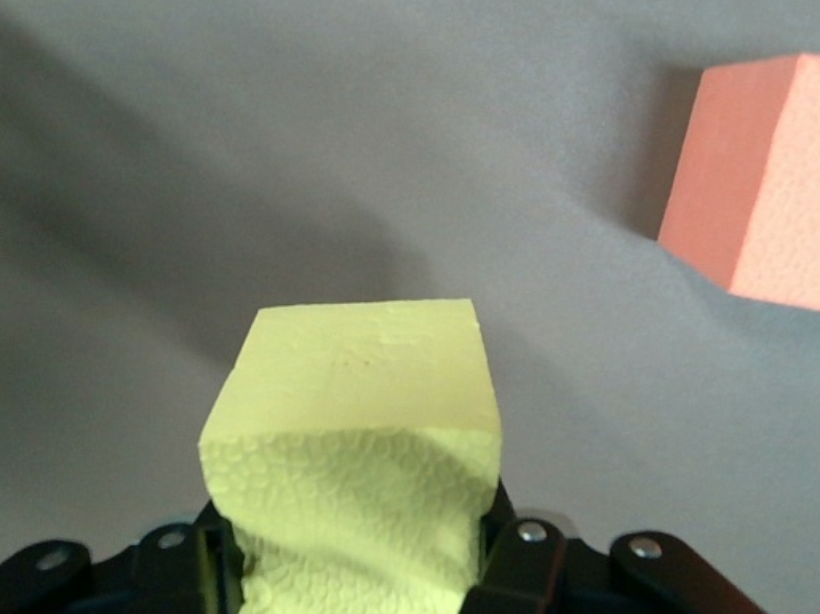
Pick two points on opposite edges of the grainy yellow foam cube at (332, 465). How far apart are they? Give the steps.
Physical size ~ 5.6 cm
Opposite edges: (202, 465), (499, 465)
Apparent size = 499 - 202 = 297 px
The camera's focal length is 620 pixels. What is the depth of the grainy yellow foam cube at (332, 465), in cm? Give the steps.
Depth = focal length * physical size / apparent size = 620 * 5.6 / 297 = 11.7 cm
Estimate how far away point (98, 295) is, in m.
0.24
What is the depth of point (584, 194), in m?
0.21
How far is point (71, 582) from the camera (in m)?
0.10
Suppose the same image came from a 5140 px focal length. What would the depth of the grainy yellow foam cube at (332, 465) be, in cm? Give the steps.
Depth = focal length * physical size / apparent size = 5140 * 5.6 / 297 = 96.9 cm
